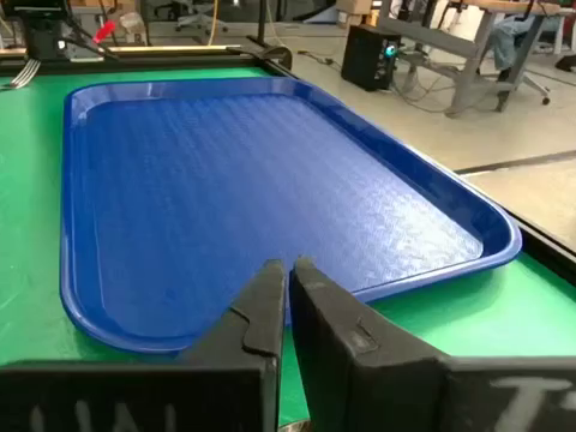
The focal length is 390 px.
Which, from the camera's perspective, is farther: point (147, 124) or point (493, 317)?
point (147, 124)

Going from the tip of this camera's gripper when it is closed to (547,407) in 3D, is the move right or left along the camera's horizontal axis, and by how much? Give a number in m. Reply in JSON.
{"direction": "right", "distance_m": 0.022}

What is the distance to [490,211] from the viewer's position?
350mm

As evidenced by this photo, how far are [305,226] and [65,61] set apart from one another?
0.517 meters

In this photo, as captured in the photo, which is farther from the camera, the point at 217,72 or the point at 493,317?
the point at 217,72

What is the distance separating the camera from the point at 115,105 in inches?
19.03

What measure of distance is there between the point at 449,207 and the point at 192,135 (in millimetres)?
284

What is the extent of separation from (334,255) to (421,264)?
0.232ft

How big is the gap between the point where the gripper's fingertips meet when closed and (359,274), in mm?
205

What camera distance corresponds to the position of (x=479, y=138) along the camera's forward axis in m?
2.519

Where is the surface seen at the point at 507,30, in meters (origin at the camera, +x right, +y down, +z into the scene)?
(1.675, -1.426, 3.127)

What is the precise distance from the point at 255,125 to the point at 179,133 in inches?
3.71

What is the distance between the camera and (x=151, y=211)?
0.332 m

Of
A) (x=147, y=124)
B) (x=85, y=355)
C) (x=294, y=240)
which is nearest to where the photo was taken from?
(x=85, y=355)

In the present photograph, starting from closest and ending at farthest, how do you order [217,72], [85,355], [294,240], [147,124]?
1. [85,355]
2. [294,240]
3. [147,124]
4. [217,72]

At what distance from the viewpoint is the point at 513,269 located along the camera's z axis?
0.324m

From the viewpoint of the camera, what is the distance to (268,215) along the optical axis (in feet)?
1.148

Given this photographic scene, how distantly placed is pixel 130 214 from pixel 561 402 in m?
0.329

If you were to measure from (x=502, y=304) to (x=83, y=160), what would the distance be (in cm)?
38.7

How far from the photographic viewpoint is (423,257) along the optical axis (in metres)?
0.332

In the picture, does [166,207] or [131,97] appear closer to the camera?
[166,207]

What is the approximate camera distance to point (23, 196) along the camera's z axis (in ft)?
1.069

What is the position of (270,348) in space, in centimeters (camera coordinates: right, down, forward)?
(-0.3, 2.1, 6.2)

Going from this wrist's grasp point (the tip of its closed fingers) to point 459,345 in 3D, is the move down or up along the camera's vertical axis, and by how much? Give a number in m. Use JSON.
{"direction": "down", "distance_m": 0.065}

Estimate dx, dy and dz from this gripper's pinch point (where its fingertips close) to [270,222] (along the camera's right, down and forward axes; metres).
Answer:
(-0.017, -0.013, 0.233)

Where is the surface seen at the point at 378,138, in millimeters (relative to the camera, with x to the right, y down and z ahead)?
(105, -91, 472)

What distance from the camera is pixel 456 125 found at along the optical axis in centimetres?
261.9
